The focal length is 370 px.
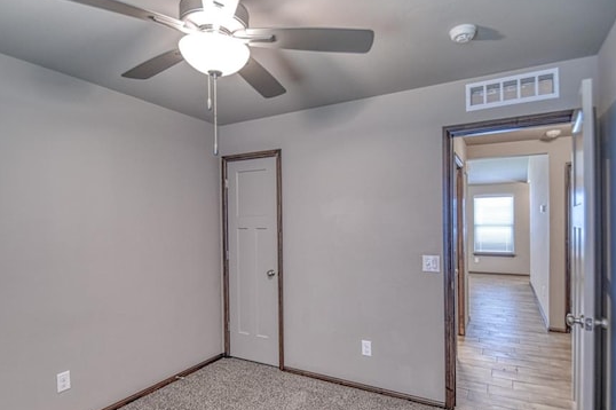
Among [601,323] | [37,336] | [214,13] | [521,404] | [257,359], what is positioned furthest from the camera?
[257,359]

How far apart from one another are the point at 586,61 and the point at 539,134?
84.9 inches

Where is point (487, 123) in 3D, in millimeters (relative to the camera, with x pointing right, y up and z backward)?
(1257, 573, -2603)

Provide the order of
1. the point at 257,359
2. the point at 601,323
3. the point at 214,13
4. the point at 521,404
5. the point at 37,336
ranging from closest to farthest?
1. the point at 214,13
2. the point at 601,323
3. the point at 37,336
4. the point at 521,404
5. the point at 257,359

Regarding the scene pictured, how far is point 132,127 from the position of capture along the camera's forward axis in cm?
298

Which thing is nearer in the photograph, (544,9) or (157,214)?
(544,9)

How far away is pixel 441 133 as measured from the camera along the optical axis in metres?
2.76

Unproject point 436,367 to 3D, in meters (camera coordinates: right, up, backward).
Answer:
(0.96, -1.21, -2.73)

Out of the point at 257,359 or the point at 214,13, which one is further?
the point at 257,359

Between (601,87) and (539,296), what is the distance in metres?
4.47

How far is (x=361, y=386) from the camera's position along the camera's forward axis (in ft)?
9.85

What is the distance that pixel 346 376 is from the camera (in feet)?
10.2

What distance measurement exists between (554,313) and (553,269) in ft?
1.75

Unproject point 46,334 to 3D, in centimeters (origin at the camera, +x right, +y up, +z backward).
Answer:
(-168, -83, -237)

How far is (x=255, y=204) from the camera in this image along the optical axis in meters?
3.63

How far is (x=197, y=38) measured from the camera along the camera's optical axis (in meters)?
1.46

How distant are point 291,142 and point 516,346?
3.28 meters

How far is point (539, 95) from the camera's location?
2.46 m

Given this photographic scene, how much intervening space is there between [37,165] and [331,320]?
2436 mm

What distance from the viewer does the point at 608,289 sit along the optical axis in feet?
6.36

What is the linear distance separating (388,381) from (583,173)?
2051 millimetres

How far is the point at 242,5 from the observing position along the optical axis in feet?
5.04
